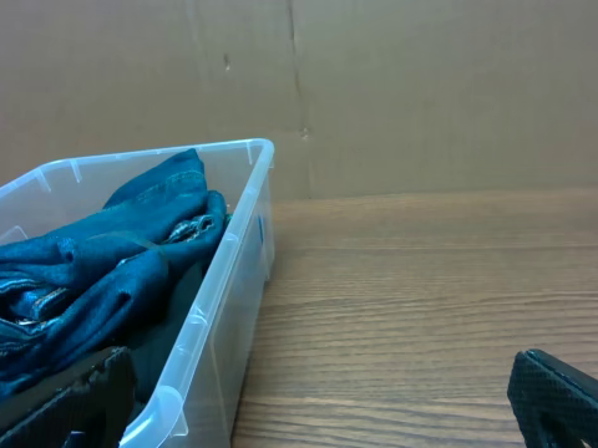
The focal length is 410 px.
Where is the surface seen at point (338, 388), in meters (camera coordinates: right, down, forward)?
(0.031, 0.127, 0.311)

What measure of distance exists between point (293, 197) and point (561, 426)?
1.929ft

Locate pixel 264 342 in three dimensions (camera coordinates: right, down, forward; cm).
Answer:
(-3.0, 10.8, 36.8)

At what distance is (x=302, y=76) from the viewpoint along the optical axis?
1.881 ft

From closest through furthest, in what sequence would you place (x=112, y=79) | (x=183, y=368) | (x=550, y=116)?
(x=183, y=368) < (x=550, y=116) < (x=112, y=79)

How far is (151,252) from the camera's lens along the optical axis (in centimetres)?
27.7

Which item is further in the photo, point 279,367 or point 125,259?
point 279,367

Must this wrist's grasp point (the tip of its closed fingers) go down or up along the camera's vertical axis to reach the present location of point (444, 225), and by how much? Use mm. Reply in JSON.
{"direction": "up", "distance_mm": 32}

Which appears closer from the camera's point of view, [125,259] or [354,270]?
[125,259]

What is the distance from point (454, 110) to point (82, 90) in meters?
0.56

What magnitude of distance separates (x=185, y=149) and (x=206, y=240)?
18.6cm

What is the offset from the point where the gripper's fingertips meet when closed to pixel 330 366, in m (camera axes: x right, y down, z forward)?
(0.021, 0.083, 0.237)

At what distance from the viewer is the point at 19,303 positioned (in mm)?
229

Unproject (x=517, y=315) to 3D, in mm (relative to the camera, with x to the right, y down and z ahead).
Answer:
(197, 82, 351)

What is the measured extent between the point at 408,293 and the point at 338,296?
0.231ft

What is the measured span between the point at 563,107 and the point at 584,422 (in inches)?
23.48

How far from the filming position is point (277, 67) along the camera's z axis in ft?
1.88

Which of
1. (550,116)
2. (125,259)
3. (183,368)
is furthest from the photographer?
(550,116)

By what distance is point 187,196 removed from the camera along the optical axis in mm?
422

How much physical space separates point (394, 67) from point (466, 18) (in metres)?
0.11

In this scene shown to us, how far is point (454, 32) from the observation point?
0.52 m

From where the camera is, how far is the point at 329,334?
0.37 meters

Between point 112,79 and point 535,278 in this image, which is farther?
point 112,79

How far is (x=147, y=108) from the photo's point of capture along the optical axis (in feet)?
2.06

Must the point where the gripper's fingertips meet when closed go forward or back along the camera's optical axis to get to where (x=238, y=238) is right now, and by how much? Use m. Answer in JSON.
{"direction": "forward", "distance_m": 0.179}

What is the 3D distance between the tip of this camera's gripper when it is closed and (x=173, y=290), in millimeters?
205

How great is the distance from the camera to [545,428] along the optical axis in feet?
0.26
